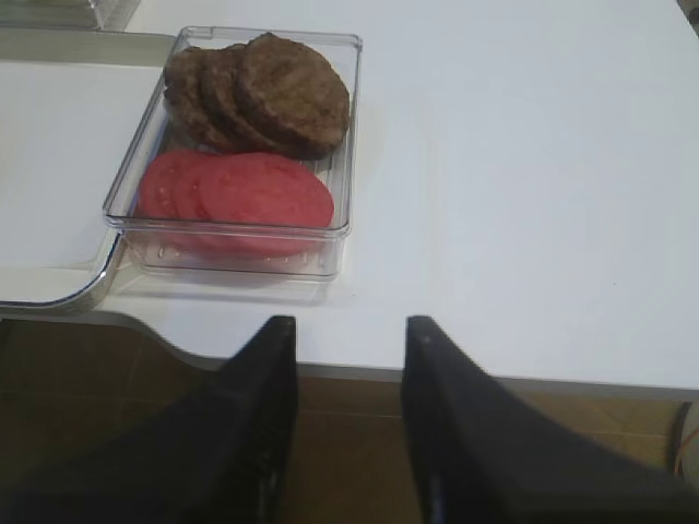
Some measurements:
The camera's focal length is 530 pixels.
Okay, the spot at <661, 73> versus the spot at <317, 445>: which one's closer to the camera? spot at <661, 73>
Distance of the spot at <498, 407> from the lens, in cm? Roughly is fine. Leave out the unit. 8
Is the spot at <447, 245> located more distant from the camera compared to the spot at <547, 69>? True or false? false
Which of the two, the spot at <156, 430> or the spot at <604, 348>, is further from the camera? spot at <604, 348>
